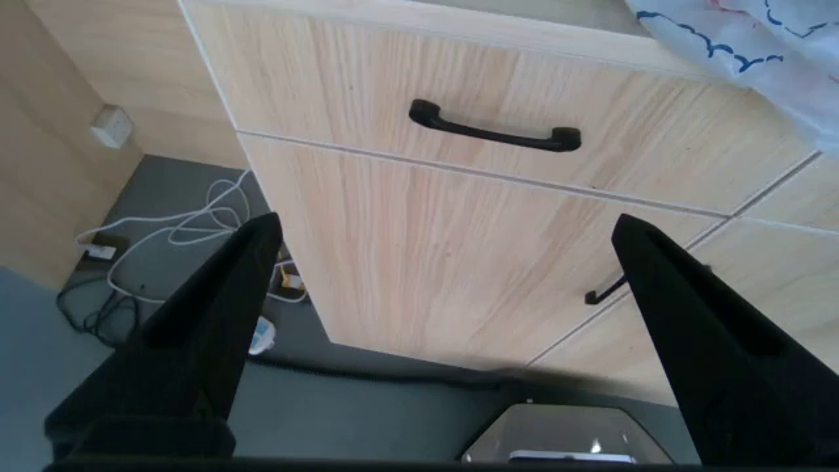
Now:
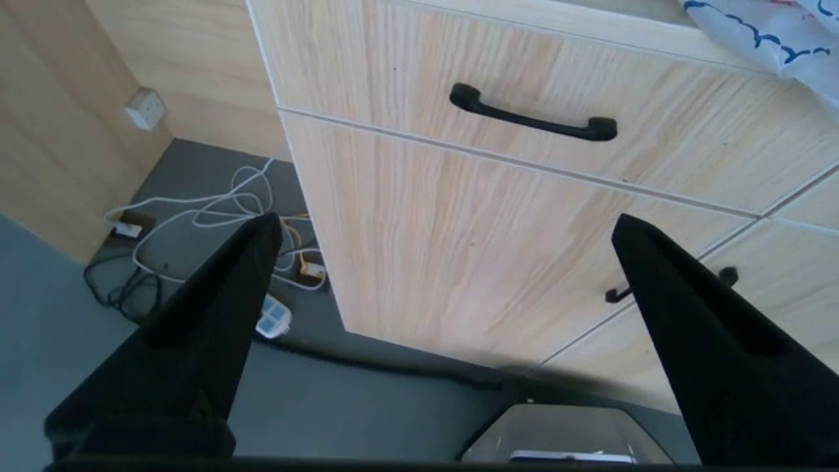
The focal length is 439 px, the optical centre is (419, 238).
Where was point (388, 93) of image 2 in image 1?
[347, 112]
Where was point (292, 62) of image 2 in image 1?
[245, 84]
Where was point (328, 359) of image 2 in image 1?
[314, 372]
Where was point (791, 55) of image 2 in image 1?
[744, 64]
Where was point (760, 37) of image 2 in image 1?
[713, 47]
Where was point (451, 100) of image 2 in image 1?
[411, 116]
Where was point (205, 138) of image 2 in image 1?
[176, 153]
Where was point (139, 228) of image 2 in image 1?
[113, 250]
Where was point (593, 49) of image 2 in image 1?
[549, 61]
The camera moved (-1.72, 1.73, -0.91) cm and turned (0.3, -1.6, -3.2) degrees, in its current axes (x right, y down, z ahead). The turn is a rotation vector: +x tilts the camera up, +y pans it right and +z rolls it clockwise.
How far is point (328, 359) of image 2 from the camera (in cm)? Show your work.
Same point in image 1: (314, 372)
Lens distortion: small
Without the rotation = (314, 372) rotated by (-0.3, 1.6, 3.2) degrees = (319, 368)
Disparity in x = 319 − 328 = -9 px, too small to triangulate
Estimated depth ≈ 102.1 cm
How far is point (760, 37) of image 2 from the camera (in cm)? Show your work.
Same point in image 1: (713, 47)
Lens distortion: small
Without the rotation = (713, 47) rotated by (-0.3, 1.6, 3.2) degrees = (741, 63)
Disparity in y = 63 − 37 = 26 px
Pixels from centre = 63 − 238 = -175 px
Depth = (focal length × move down − pixels from centre × move ahead) / disparity = (439 × 1.73 − (-175) × (-0.91)) / 26 = (759.47 − 159.25) / 26 = 600.22 / 26 = 23.1 cm
